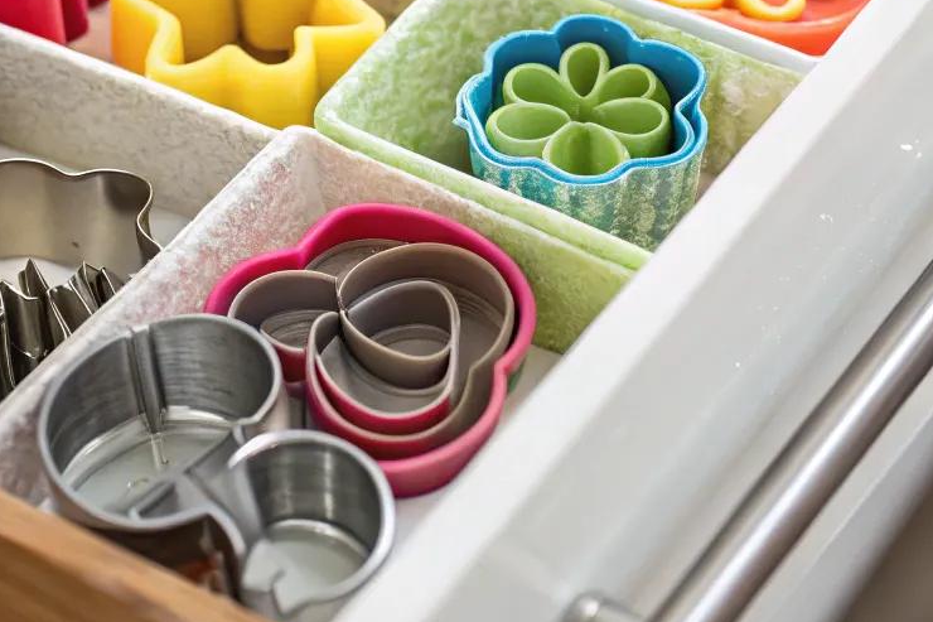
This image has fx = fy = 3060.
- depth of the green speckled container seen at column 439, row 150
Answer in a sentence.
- In this image, the depth of the green speckled container seen at column 439, row 150 is roughly 80.4 centimeters.
